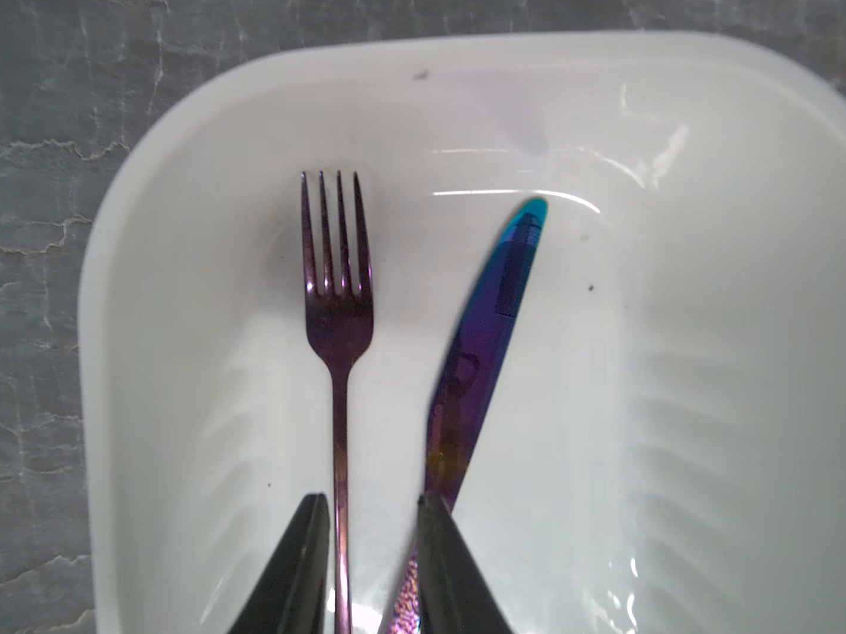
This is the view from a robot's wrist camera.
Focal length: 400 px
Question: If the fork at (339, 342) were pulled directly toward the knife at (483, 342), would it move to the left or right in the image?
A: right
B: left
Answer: A

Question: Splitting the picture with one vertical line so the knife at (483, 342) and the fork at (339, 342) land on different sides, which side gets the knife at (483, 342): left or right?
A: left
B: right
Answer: B

